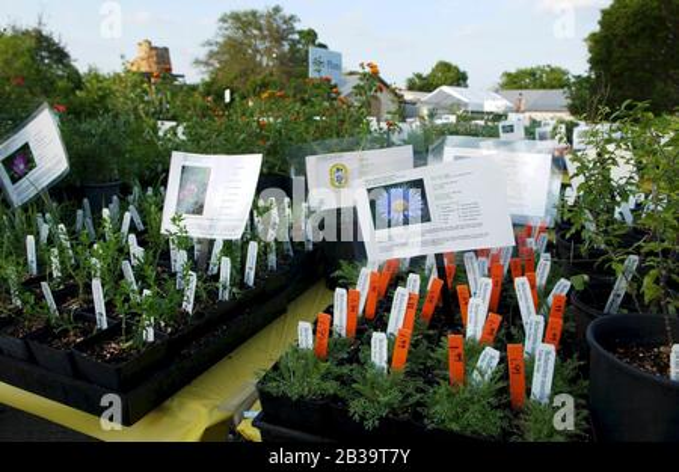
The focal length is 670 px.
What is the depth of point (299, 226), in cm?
167.9
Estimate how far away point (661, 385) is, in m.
0.90
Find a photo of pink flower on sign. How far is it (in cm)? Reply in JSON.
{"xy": [192, 190], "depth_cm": 145.6}
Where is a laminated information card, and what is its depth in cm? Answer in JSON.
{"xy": [435, 210], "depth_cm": 122.1}
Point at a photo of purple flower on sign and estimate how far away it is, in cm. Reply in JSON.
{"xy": [399, 204], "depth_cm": 123.7}
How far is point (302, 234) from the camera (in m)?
1.67
